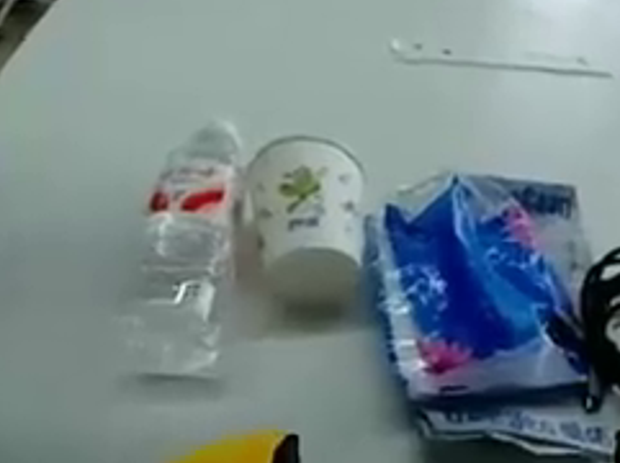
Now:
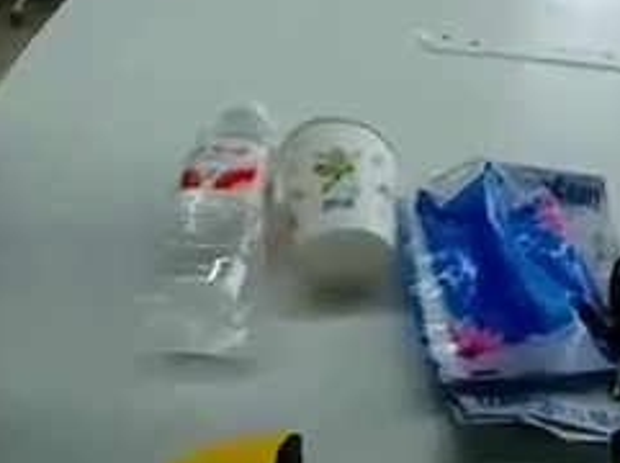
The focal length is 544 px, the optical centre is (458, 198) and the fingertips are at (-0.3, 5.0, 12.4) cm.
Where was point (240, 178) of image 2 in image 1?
[208, 200]
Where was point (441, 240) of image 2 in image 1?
[409, 255]
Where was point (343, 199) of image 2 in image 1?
[308, 218]
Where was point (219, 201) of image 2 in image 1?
[188, 223]
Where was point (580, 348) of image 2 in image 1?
[548, 362]
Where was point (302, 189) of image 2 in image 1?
[269, 208]
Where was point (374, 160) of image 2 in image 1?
[340, 178]
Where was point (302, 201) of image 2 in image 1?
[269, 221]
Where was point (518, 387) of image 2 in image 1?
[487, 401]
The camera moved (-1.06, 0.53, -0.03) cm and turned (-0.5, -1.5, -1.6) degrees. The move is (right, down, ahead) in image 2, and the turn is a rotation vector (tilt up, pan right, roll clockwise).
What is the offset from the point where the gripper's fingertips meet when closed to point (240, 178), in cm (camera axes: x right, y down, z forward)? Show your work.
Match in image 1: (208, 200)
Lens distortion: too large to triangulate
Depth by eye ≈ 26.9 cm
Right of the camera ≈ -11.4 cm
Down from the camera ≈ -1.0 cm
Offset = (right, down, depth) - fingertips = (-11.4, -1.0, 26.9) - (-0.3, 5.0, 12.4) = (-11.1, -6.0, 14.5) cm
Between the fingers? no
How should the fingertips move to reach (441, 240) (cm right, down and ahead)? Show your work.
Match in image 1: (409, 255)
Lens distortion: small
With the camera's turn undone = (409, 255) rotated by (0.5, 1.5, 1.6) degrees = (422, 249)
Disparity in x = 422 - 441 = -19 px
Pixels from centre = 422 - 458 = -36 px
Depth = (focal length × move right - pixels from centre × move ahead) / disparity = (544 × (-1.06) - (-36) × (-0.03)) / (-19) = (-576.64 - 1.08) / (-19) = -577.72 / (-19) = 30.4 cm
Right of the camera = (x - centre x) × depth / focal length = (441 - 458) × 30.4 / 544 = -0.9 cm
Down from the camera = (y - centre y) × depth / focal length = (240 - 198) × 30.4 / 544 = 2.3 cm
Offset = (right, down, depth) - fingertips = (-0.9, 2.3, 30.4) - (-0.3, 5.0, 12.4) = (-0.6, -2.7, 18.0) cm
Between the fingers? no
